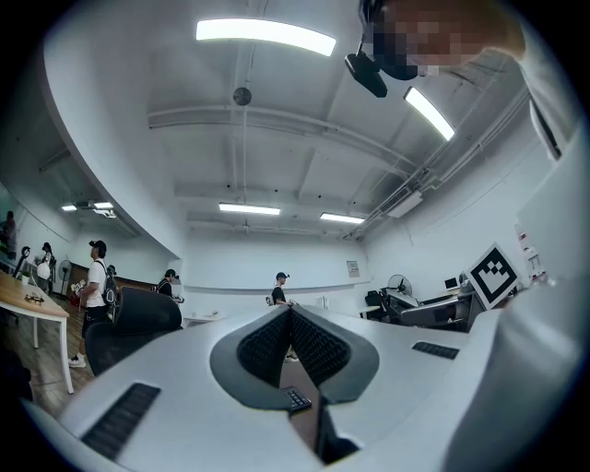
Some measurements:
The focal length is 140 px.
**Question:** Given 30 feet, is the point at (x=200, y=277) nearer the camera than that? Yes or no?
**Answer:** Yes

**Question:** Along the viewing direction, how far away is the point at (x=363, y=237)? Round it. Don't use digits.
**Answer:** Seventeen feet

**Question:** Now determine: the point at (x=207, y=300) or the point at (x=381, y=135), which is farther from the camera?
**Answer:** The point at (x=207, y=300)

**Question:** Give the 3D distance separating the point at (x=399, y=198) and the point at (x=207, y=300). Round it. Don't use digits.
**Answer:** Eighteen feet

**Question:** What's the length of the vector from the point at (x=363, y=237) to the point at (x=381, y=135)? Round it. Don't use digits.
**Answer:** Thirteen feet

